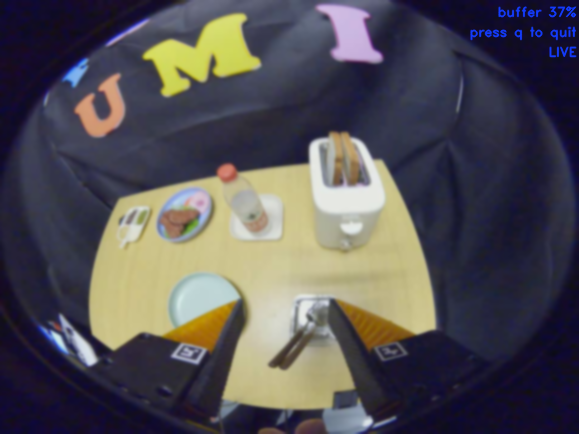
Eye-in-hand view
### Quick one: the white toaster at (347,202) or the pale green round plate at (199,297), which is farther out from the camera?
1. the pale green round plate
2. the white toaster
1

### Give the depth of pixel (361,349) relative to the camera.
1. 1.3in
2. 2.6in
2

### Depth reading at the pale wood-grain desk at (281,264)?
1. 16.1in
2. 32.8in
1

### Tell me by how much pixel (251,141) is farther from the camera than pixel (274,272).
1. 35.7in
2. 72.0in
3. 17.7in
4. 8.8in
4

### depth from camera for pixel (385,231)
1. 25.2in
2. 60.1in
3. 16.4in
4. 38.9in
3

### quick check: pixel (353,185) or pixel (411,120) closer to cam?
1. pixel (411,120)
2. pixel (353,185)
2

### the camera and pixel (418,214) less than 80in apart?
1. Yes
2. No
1

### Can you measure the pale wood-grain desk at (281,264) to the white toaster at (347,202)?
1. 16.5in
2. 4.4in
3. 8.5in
3

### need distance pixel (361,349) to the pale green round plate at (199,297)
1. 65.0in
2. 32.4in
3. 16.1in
3

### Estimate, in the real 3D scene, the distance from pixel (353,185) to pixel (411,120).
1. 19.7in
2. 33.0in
1

